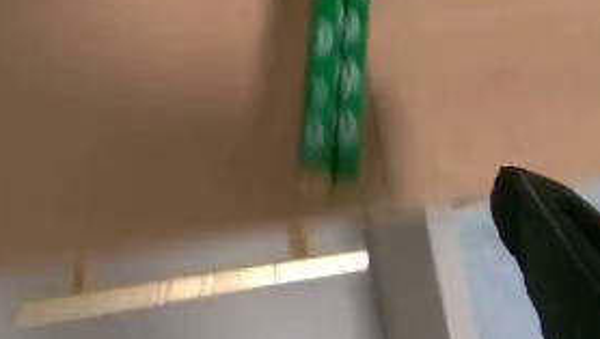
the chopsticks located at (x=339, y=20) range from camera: 19.2cm
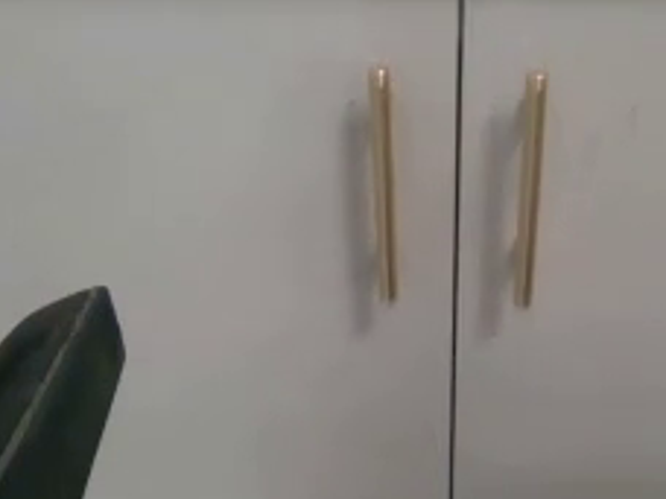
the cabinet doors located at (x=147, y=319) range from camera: 62.8cm
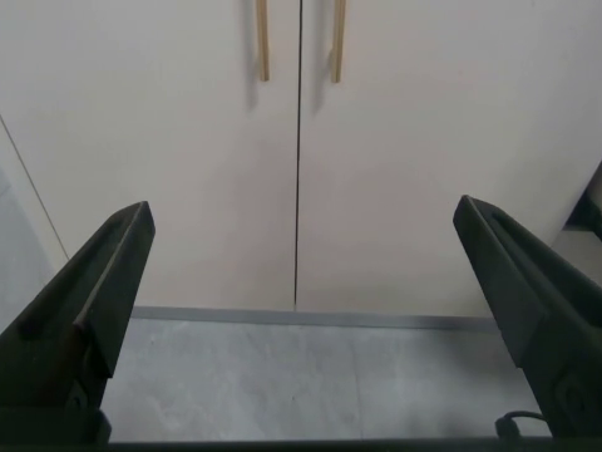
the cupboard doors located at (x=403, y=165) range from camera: 56.1cm
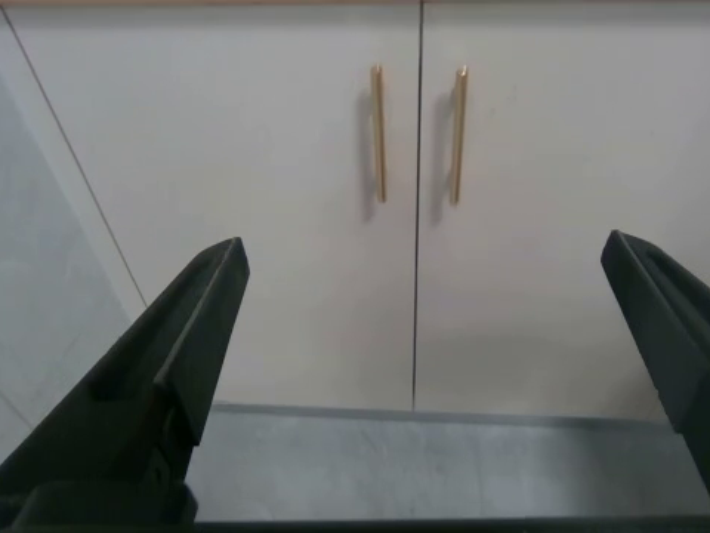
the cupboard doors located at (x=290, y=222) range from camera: 59.6cm
